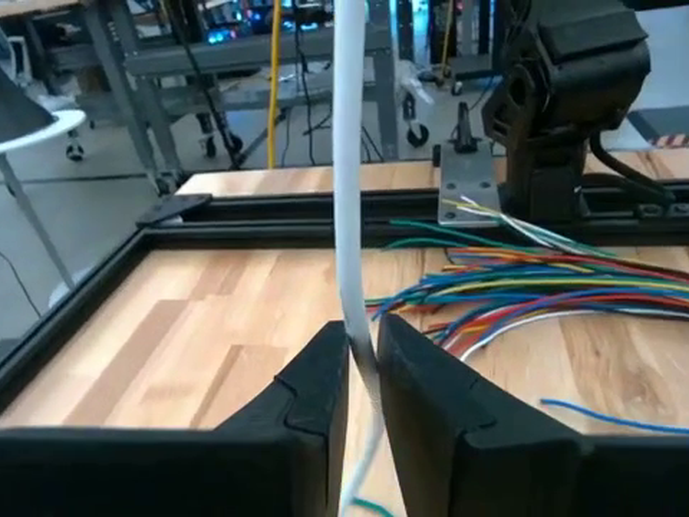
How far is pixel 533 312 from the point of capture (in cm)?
31.2

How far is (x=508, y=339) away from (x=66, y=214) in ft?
8.809

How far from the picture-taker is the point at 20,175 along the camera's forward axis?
3067mm

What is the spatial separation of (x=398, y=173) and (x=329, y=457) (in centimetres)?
48.6

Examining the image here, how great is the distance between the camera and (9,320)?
65.32 inches

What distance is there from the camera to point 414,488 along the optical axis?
79 mm

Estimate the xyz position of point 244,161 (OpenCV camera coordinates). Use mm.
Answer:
(-580, -561, 2673)

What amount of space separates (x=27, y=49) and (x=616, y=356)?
370.4cm

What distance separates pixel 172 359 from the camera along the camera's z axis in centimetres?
32.1

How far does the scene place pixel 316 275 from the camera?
384 millimetres

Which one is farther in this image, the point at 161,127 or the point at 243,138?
the point at 243,138

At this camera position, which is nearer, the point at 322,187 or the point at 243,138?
the point at 322,187

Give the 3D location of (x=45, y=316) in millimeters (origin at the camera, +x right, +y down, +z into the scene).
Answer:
(-236, 46, 353)

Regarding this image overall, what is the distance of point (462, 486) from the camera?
0.197ft

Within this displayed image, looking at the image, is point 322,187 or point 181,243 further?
point 322,187

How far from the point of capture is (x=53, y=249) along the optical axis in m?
1.611

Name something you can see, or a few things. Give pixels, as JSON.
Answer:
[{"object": "thin white cord", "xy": [345, 171]}]

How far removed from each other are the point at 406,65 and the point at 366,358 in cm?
226.6
